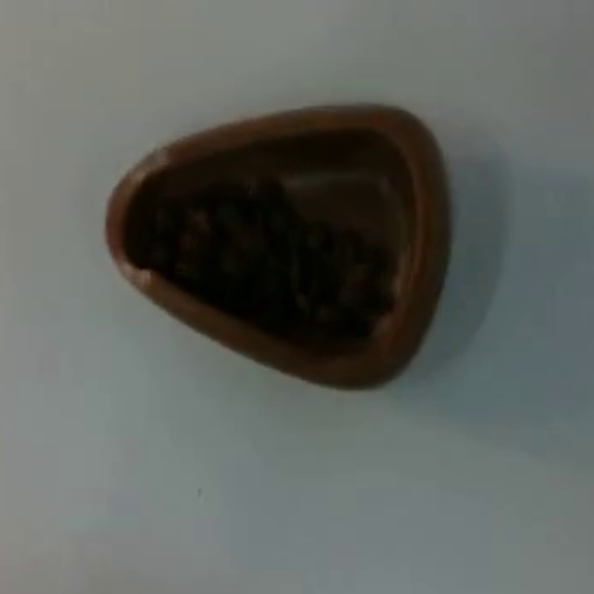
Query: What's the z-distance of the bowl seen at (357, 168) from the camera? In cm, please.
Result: The distance between the lens and the bowl seen at (357, 168) is 28.8 cm.
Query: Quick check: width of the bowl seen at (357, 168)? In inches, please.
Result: The width across the bowl seen at (357, 168) works out to 3.7 in.
